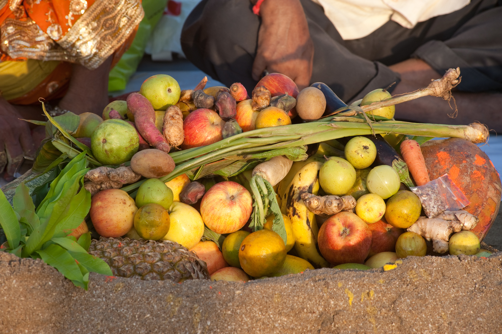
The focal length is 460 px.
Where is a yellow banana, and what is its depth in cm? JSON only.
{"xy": [303, 214], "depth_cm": 68.6}
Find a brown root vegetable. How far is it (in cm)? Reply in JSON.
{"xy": [146, 121], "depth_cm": 67.4}
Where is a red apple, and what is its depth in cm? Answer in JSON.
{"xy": [344, 239], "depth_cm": 63.6}
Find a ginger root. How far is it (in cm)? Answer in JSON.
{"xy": [443, 227], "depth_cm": 64.8}
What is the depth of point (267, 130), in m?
0.677
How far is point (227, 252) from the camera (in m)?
0.658
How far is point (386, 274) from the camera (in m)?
0.557
